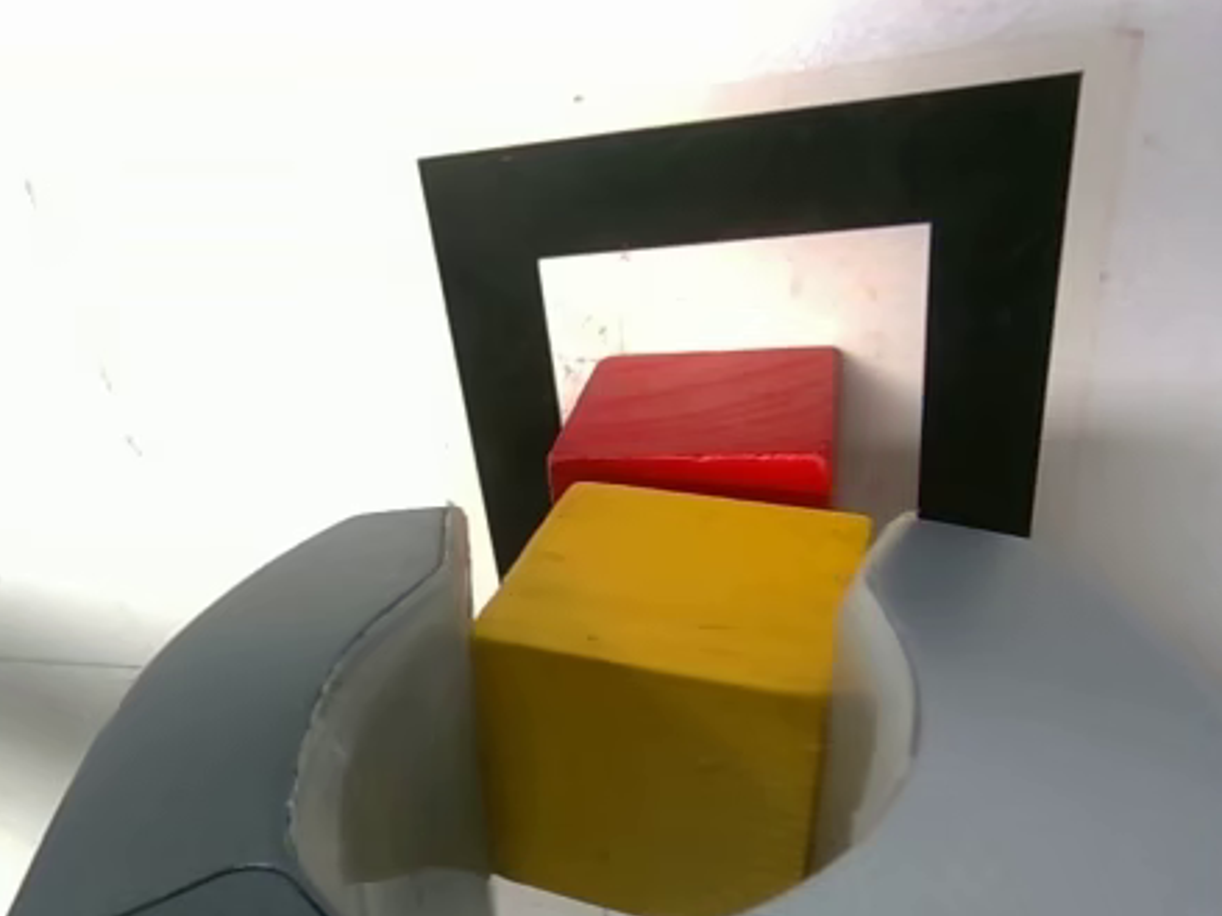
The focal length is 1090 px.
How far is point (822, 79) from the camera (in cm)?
15.5
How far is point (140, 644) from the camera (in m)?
0.268
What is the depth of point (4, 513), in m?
0.257
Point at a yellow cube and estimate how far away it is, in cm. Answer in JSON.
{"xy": [652, 638], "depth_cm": 11.9}
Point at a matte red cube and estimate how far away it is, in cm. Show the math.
Location: (727, 424)
Endpoints: (567, 418), (834, 428)
Apparent size = √((834 − 567)² + (428 − 418)²) = 267 px
Physical size ≈ 4.0 cm
Depth = focal length × physical size / apparent size = 1090 × 4.0 / 267 = 16.3 cm
